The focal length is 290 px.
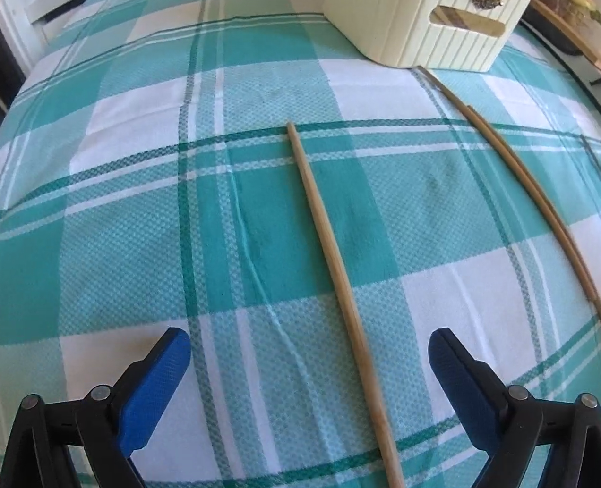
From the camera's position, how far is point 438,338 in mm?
99

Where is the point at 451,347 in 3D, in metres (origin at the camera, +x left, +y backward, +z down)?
(-0.054, -0.090, 0.037)

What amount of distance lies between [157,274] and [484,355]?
0.553ft

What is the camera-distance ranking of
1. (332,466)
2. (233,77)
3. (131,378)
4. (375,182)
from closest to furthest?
1. (131,378)
2. (332,466)
3. (375,182)
4. (233,77)

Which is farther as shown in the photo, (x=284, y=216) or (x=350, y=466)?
(x=284, y=216)

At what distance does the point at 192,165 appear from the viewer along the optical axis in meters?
0.15

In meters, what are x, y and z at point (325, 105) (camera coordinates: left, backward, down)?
(-0.016, -0.174, -0.089)

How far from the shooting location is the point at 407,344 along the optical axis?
123mm

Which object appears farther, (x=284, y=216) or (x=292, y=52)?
(x=292, y=52)

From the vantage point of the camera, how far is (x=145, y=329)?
0.12m

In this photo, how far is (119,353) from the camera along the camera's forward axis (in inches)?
4.35

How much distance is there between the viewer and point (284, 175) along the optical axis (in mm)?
151

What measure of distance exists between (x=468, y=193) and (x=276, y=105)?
132 millimetres

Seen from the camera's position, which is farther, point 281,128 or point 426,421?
point 281,128

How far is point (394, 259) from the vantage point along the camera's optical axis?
0.14 metres

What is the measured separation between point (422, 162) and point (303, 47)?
137mm

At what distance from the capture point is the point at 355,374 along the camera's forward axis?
11.7 centimetres

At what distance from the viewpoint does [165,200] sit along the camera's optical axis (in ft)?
0.46

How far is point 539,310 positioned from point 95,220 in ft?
0.87

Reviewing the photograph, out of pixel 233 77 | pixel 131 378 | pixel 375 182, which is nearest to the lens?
pixel 131 378

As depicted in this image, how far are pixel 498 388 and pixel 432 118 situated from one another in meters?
0.18

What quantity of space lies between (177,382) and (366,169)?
5.57 inches

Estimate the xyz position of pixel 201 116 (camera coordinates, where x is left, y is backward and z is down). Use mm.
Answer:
(62, -164, -80)
